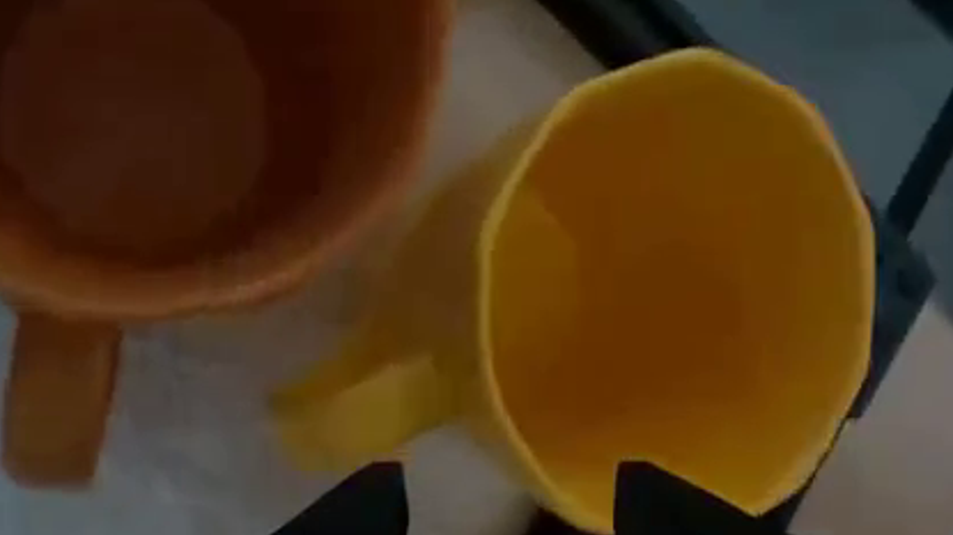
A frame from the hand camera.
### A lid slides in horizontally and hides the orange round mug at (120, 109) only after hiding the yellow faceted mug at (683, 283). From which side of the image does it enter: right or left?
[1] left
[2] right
[2]

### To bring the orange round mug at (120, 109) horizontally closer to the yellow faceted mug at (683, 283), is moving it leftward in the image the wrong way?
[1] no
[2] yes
[2]

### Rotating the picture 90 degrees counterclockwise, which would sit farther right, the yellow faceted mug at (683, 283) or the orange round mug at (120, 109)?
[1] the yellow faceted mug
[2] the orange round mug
[1]

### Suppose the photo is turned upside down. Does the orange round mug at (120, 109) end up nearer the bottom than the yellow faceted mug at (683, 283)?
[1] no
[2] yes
[2]

